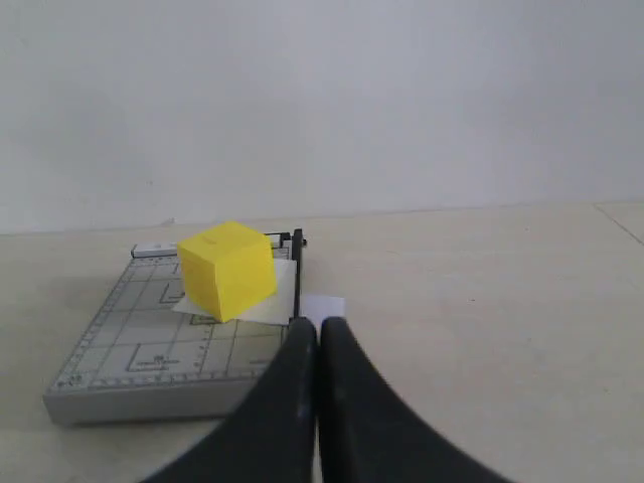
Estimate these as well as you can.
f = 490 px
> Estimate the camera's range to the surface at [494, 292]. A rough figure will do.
About 50 centimetres.
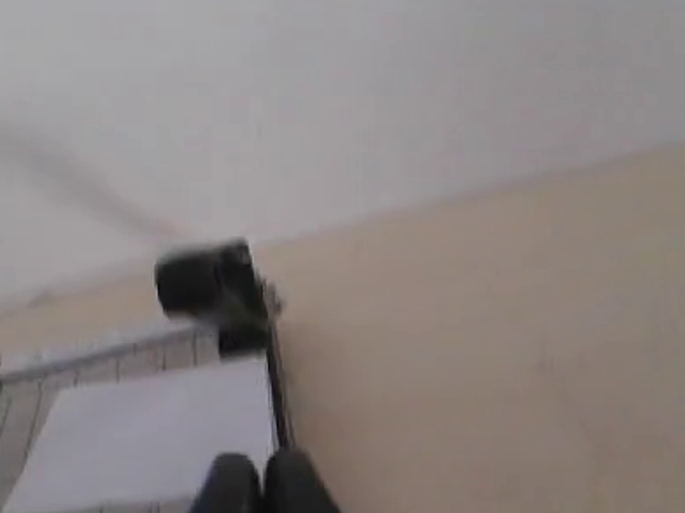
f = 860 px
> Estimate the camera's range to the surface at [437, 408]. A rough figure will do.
About 48 centimetres.
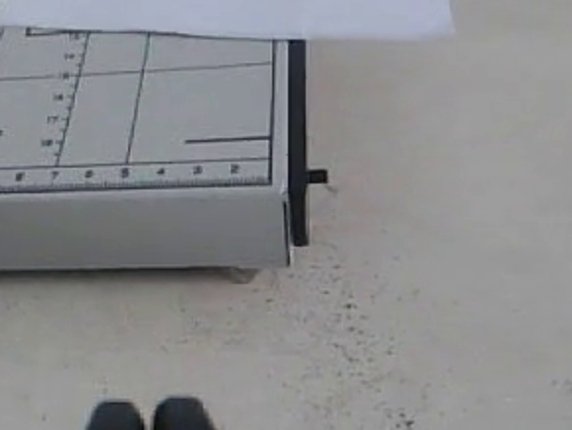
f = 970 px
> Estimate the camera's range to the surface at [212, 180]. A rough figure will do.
About 26 centimetres.
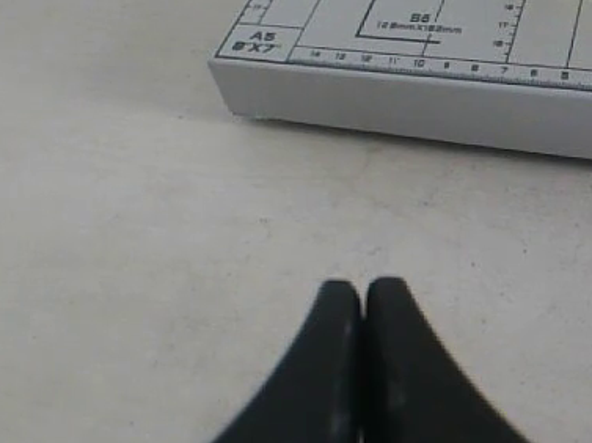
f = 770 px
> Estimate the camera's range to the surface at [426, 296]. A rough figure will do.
About 25 centimetres.
